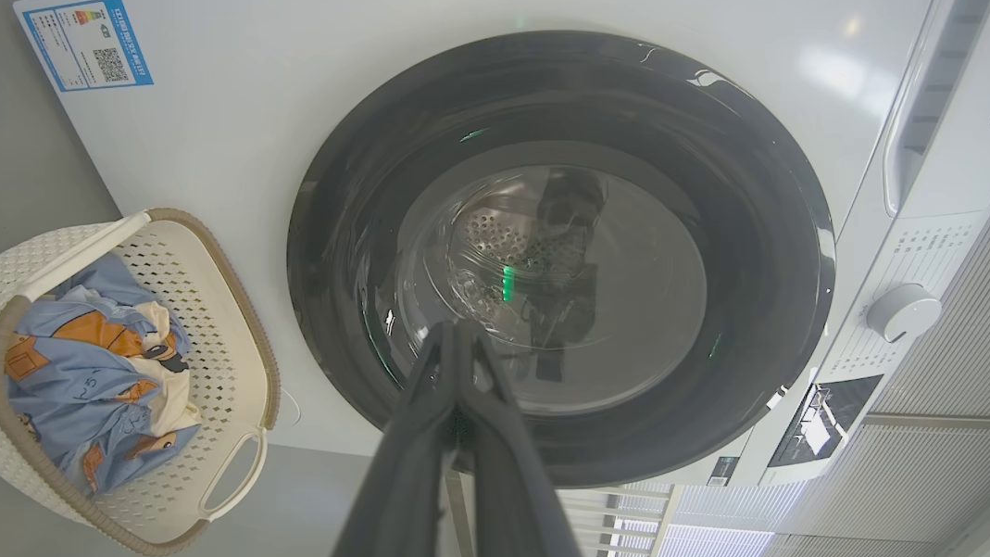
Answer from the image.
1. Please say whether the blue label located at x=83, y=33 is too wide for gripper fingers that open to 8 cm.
No
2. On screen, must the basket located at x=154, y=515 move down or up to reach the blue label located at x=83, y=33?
Up
